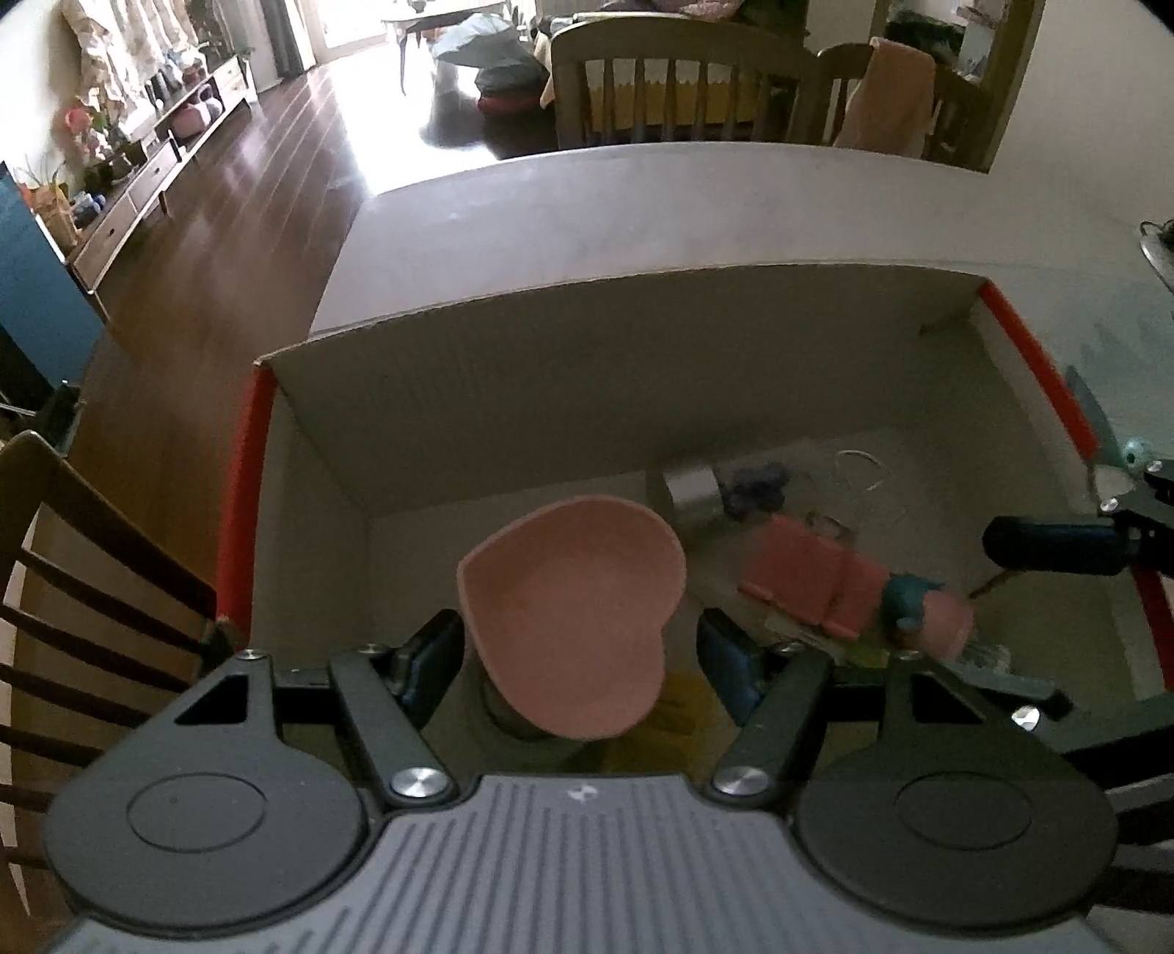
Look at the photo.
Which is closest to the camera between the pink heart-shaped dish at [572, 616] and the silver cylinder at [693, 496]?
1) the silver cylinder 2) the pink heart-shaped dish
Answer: 2)
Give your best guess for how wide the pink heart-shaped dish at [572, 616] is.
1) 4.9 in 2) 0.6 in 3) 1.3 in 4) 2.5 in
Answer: 4)
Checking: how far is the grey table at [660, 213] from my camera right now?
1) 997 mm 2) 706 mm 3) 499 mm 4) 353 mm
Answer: 4)
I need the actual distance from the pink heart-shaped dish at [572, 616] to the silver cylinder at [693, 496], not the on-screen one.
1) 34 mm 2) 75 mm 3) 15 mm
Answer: 2)
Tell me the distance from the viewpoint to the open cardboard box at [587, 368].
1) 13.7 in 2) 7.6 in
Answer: 2)
